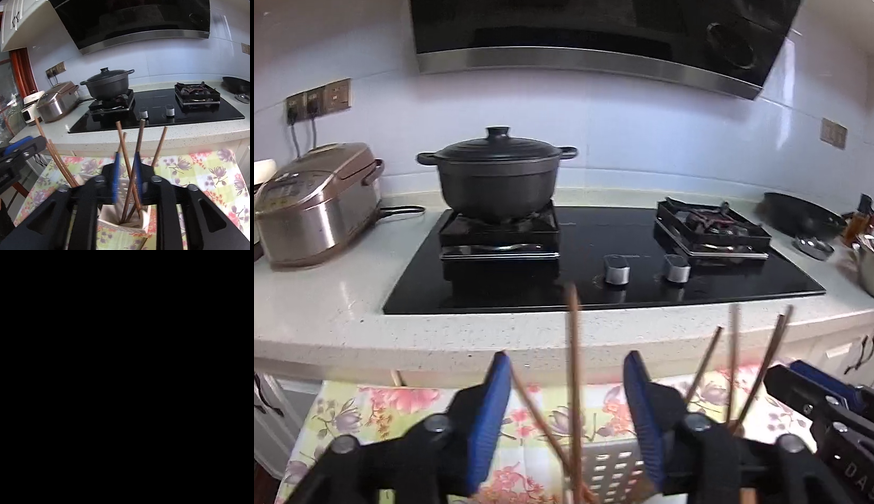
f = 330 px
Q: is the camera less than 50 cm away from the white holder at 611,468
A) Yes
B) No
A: A
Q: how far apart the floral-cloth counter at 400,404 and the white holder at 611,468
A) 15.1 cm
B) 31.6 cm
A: B
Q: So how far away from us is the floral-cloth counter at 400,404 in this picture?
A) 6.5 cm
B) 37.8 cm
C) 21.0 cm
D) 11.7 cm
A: B
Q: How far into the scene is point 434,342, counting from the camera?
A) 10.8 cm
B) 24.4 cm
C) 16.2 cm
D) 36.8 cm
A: D
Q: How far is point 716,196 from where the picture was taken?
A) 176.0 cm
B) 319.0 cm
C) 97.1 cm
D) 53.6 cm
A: C
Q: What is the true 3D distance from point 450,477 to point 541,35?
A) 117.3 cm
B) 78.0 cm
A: B
